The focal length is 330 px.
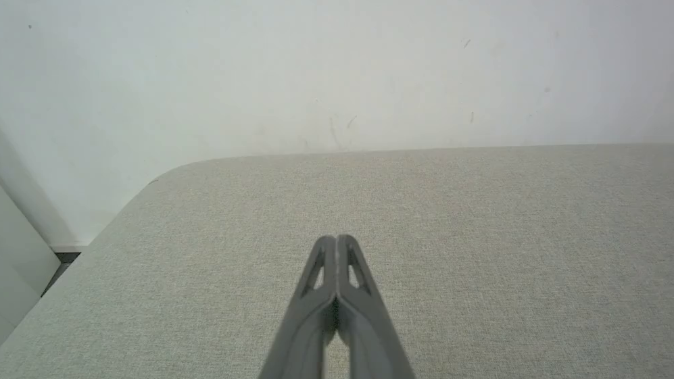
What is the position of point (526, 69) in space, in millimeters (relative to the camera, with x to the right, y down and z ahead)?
(325, -206, 558)

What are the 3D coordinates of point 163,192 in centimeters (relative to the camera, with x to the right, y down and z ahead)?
(-24.0, 0.5, 46.3)

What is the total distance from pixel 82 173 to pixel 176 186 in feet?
1.469

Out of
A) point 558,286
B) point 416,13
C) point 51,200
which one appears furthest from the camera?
point 51,200

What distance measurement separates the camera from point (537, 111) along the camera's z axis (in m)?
0.598

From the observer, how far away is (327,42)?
0.559 metres

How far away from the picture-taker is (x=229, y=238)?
34.8 cm

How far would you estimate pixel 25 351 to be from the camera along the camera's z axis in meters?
0.269

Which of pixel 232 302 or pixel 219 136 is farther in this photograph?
pixel 219 136

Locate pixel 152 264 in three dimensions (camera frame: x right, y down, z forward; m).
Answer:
(-0.187, 0.076, 0.336)

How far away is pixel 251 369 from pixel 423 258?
0.525 ft

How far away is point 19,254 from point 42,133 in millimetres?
314

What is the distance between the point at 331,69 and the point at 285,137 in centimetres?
16.2

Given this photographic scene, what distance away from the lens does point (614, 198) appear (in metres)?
0.322

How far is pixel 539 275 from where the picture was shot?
259mm

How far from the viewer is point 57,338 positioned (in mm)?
277

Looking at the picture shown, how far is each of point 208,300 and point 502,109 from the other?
57.3cm

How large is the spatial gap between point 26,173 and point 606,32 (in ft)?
3.949

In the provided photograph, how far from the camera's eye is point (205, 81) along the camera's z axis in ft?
2.003

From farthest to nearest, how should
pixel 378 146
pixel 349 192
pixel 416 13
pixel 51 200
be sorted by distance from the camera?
pixel 51 200 → pixel 378 146 → pixel 416 13 → pixel 349 192

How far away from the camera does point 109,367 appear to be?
0.248 metres

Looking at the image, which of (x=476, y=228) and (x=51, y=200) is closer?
(x=476, y=228)
